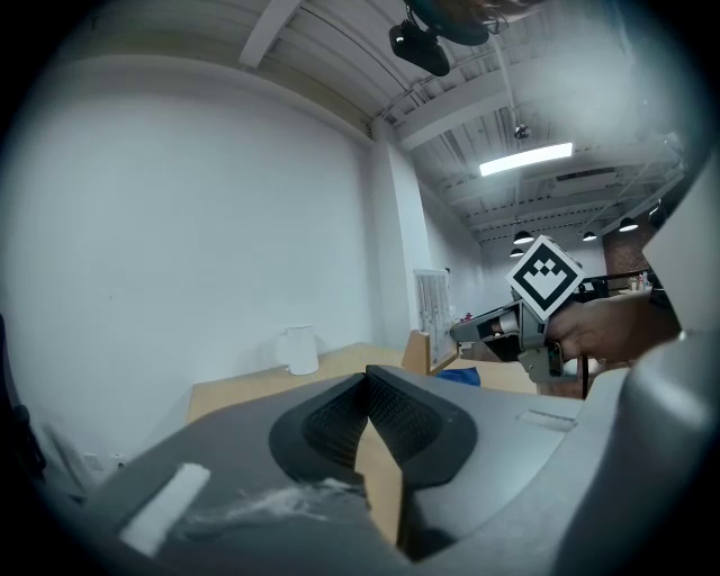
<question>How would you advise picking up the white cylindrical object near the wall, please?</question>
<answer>Grip its sides gently and keep it upright.</answer>
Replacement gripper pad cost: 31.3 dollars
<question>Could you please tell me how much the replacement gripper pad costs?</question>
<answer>The replacement gripper pad costs 31.3 dollars.</answer>
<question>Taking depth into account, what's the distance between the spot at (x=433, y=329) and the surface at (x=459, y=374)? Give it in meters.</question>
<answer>0.51</answer>
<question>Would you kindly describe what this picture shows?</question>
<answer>A fisheye view past dark gripper jaws shows a wooden table with a white cylindrical object, another gripper bearing a black-and-white square marker, and a white-walled room with ceiling lights.</answer>
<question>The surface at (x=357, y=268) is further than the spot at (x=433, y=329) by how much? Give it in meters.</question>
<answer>1.03</answer>
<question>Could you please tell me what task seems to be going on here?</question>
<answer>Someone appears to be using hand-held grippers to work with items at a wooden table.</answer>
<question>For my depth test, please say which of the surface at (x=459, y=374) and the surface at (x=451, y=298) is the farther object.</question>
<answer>surface at (x=451, y=298)</answer>
